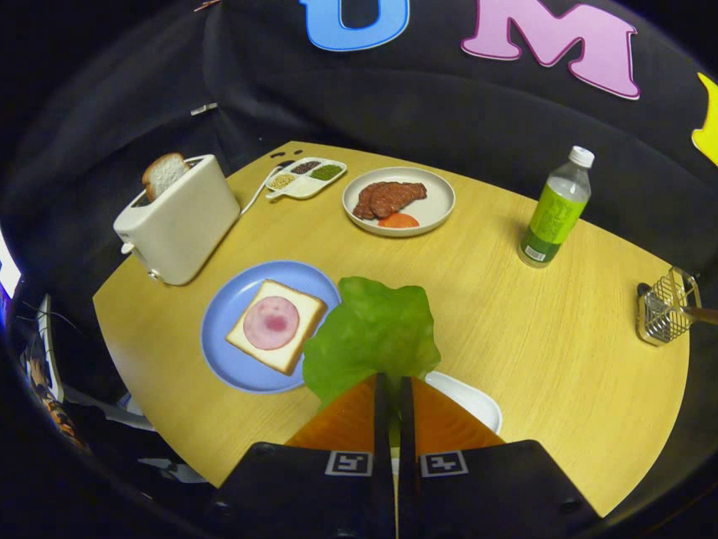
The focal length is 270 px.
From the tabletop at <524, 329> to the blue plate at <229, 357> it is 38 cm.
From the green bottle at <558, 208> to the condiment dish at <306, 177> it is 50 cm.
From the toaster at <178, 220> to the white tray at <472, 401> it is 50 cm.
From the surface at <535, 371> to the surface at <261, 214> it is 56 cm.
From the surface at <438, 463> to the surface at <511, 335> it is 28 cm.
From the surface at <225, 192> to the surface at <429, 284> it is 42 cm.
